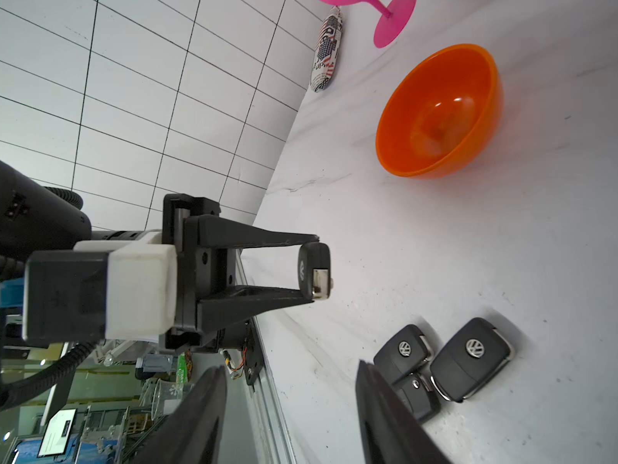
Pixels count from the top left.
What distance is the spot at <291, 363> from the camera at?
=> About 43.3 centimetres from the camera.
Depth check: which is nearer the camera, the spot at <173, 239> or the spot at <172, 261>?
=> The spot at <172, 261> is closer.
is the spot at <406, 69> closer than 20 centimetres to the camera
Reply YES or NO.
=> NO
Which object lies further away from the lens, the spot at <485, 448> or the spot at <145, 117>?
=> Probably the spot at <145, 117>.
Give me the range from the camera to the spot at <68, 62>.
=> 48.5 centimetres or so.
